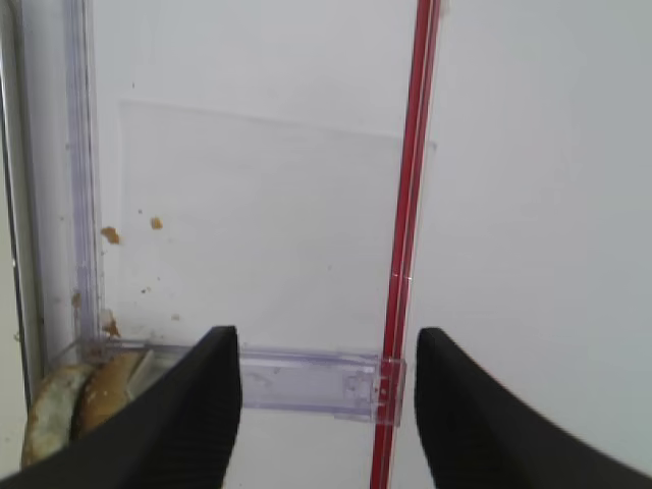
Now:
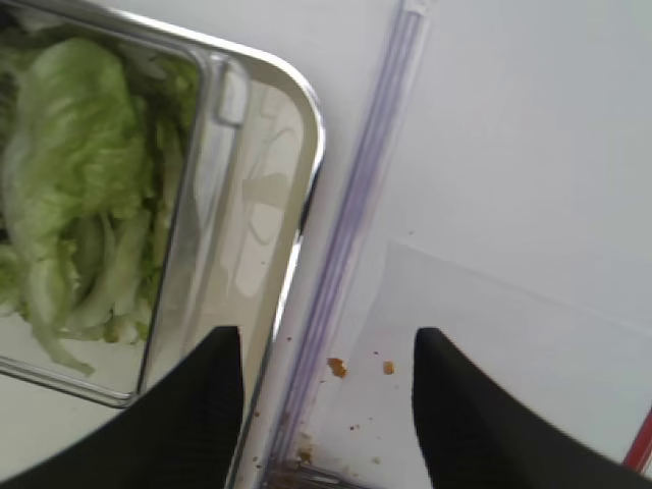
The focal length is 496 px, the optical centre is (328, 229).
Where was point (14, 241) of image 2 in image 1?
out of view
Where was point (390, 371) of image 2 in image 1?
[159, 226]
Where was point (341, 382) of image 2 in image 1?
[120, 249]
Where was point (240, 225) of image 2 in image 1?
out of view
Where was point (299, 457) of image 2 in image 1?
[107, 333]
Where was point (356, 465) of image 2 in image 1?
[160, 327]
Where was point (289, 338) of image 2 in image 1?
[61, 218]
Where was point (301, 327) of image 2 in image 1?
[65, 203]
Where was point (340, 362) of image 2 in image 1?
[113, 230]
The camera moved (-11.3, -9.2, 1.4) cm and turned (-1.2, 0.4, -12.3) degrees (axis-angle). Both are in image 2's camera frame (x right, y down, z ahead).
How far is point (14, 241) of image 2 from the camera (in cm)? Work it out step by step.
In image 1: out of view, so can't triangulate
Depth ≈ 18.4 cm
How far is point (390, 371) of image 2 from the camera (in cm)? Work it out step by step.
In image 1: (159, 226)
Lens distortion: small
Without the rotation = (159, 226) rotated by (1.2, -0.4, 12.3) degrees = (161, 179)
Disparity in x = 161 - 390 = -229 px
Pixels from centre = 161 - 328 = -167 px
Depth = (focal length * move right - pixels from centre * move ahead) / disparity = (496 * (-11.3) - (-167) * 1.4) / (-229) = (-5604.8 - (-233.8)) / (-229) = -5371 / (-229) = 23.5 cm
